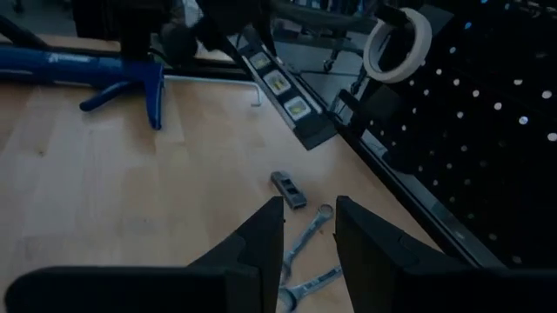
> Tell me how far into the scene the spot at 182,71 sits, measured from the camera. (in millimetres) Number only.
601
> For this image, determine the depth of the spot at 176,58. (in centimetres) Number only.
34
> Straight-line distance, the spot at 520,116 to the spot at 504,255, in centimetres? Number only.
17
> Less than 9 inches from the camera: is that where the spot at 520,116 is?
no
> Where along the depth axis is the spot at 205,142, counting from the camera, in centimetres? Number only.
45
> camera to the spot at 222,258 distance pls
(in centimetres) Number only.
6
